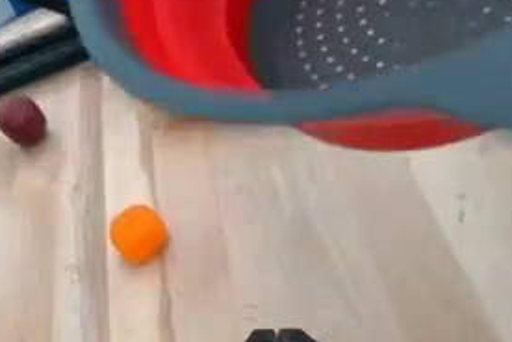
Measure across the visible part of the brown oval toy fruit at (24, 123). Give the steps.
True size ≈ 5.1 cm
Endpoints: (3, 102), (41, 140)
Apparent size = √((41 - 3)² + (140 - 102)²) = 54 px
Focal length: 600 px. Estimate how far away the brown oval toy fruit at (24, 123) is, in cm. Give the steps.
Distance from the camera = focal length × true size / apparent size = 600 × 5.1 / 54 = 56.7 cm
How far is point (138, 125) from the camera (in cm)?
56.0
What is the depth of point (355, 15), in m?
0.193
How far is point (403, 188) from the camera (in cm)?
41.4
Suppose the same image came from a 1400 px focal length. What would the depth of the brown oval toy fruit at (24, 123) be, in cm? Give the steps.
Distance from the camera = focal length × true size / apparent size = 1400 × 5.1 / 54 = 132.2 cm
